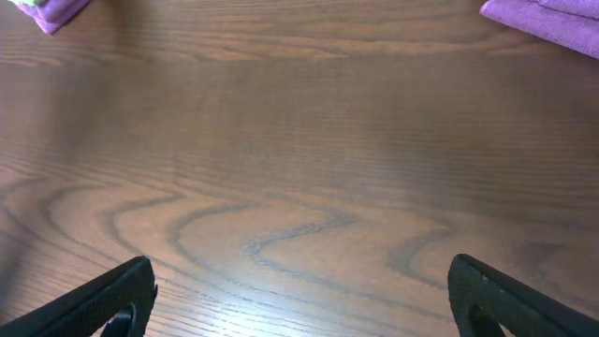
How far left or right should I steer the arm to line up with the cloth seen at 568,29?
[1] left 23.7 cm
[2] right 23.7 cm
2
If the hand keeps moving straight where it points, how far until the fingertips are level with the cloth seen at 568,29?
[1] 22.1 cm
[2] 31.7 cm
1
